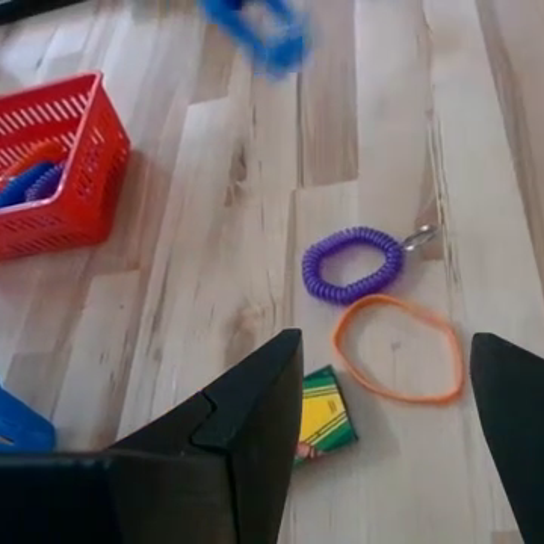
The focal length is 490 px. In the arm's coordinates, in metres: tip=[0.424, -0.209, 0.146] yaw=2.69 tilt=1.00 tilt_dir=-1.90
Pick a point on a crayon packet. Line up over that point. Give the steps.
Crayon packet: pixel (324, 417)
Where the gripper would land: (419, 491)
Gap right in the picture ≈ -0.039 m
Gap up in the picture ≈ 0.030 m
Picture right, in the arm's axes = (cos(yaw), sin(yaw)) = (cos(2.69), sin(2.69)) = (-0.900, 0.436)
Picture up, in the arm's axes = (-sin(yaw), cos(yaw)) = (-0.436, -0.900)
Move = gap right × picture right + gap up × picture up = -0.039 × (-0.900, 0.436) + 0.030 × (-0.436, -0.900) = (0.022, -0.044) m
Goal = tip + move = (0.424, -0.209) + (0.022, -0.044) = (0.446, -0.253) m
Distance to move = √(0.022² + (-0.044)²) = 0.049 m
Lined up before moving (within 0.02 m)? 0.049 ≥ 0.02, so no
